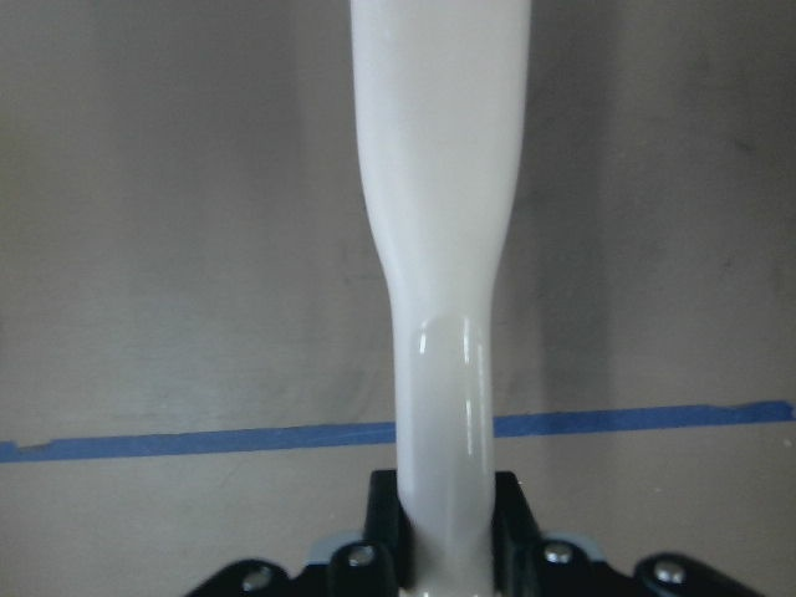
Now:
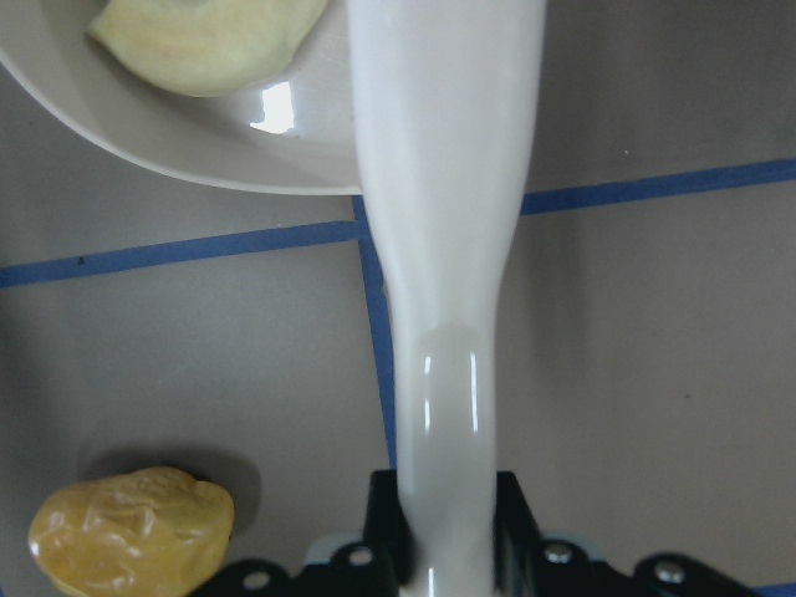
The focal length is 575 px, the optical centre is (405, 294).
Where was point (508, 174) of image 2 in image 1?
moved
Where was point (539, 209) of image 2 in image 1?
[76, 454]
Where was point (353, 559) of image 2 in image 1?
on the gripper
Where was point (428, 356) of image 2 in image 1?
moved
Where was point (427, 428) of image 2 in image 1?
moved
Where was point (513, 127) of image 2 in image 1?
moved
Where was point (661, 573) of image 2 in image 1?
on the gripper
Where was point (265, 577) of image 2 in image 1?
on the gripper
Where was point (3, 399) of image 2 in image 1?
out of view
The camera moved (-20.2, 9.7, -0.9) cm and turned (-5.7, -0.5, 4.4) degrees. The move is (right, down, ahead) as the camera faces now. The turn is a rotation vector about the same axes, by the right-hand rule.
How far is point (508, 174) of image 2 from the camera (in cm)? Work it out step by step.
Match in image 1: it moved, so can't triangulate
Estimated depth ≈ 12.0 cm
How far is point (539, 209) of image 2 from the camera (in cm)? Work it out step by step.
Match in image 1: (76, 454)
Lens distortion: small
With the camera's turn undone = (76, 454) rotated by (5.7, 0.5, -4.4) degrees = (101, 417)
Disparity in x = 101 - 539 = -438 px
Pixels from centre = 101 - 405 = -304 px
Depth = (focal length * move right - pixels from centre * move ahead) / disparity = (575 * (-20.2) - (-304) * (-0.9)) / (-438) = (-11615 - 273.6) / (-438) = -11888.6 / (-438) = 27.1 cm
